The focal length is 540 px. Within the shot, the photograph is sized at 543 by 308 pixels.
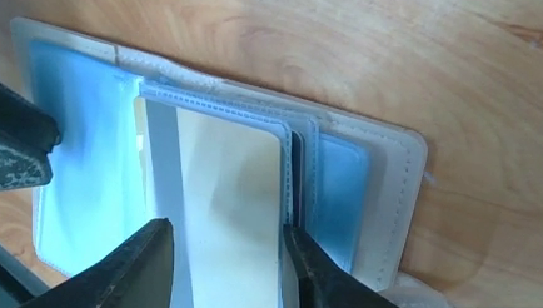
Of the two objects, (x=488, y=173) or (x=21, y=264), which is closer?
(x=488, y=173)

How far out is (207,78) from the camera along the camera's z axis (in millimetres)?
156

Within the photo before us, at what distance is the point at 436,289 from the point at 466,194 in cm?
3.0

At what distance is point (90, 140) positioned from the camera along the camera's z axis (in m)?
0.193

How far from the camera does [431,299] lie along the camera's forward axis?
0.144 meters

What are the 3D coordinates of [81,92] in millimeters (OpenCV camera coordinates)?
(-67, -22, 187)

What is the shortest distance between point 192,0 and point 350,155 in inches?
2.46

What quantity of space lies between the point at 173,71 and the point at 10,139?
0.060 metres

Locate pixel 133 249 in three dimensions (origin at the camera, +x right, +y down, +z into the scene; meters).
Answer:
(-0.030, 0.021, 0.115)

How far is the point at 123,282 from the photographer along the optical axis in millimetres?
96

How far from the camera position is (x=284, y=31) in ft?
0.457

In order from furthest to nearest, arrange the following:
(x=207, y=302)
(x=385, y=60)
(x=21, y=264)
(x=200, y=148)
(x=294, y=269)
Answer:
(x=21, y=264) → (x=207, y=302) → (x=200, y=148) → (x=385, y=60) → (x=294, y=269)

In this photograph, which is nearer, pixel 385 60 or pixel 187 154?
pixel 385 60

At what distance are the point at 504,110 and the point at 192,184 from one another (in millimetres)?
93

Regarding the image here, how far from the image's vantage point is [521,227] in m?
0.125

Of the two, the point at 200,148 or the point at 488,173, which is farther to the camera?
the point at 200,148

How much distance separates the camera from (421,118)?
12.8cm

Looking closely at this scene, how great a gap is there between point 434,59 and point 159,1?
82 millimetres

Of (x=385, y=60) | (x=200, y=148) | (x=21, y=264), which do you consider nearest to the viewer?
(x=385, y=60)

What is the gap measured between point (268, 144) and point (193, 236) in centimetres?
4.8

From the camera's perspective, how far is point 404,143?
5.17 inches

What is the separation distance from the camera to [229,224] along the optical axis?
0.166 m

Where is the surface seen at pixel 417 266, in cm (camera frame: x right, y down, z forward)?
(3.9, 3.0, 14.4)
